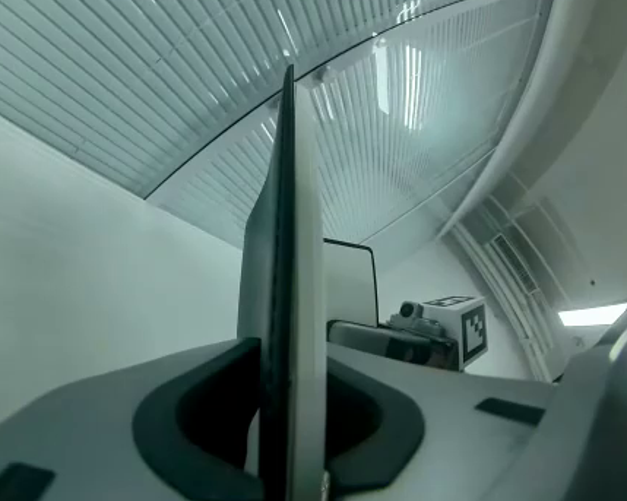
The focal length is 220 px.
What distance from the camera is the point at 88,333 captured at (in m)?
0.164

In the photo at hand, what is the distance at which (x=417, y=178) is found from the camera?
1.112m

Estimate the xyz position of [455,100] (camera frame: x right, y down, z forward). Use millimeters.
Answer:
(569, -558, 692)

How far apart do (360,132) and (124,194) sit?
0.616m

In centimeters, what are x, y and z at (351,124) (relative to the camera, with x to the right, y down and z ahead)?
(11.2, -33.8, 55.1)

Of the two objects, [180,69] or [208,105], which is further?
[208,105]

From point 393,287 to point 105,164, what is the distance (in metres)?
3.470

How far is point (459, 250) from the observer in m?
3.408

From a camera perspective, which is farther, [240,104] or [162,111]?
[240,104]

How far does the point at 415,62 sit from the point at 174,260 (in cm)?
76.6

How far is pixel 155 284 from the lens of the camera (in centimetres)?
30.6

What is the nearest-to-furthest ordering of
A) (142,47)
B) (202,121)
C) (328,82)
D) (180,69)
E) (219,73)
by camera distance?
(142,47), (180,69), (219,73), (202,121), (328,82)

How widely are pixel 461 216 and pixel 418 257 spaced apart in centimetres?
86.3

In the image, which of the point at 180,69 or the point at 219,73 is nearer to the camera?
the point at 180,69

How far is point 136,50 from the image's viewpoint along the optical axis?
169mm

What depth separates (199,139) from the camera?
34.7 centimetres

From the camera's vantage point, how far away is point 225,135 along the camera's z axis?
1.138ft

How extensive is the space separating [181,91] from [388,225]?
146.9 centimetres

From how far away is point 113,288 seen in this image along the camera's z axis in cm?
22.4

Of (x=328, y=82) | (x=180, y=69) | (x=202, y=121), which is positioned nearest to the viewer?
(x=180, y=69)

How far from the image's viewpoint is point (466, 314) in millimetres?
212

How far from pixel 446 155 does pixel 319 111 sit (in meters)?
0.933

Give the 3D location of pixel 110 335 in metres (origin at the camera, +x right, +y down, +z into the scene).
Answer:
(-0.241, 0.111, 0.192)
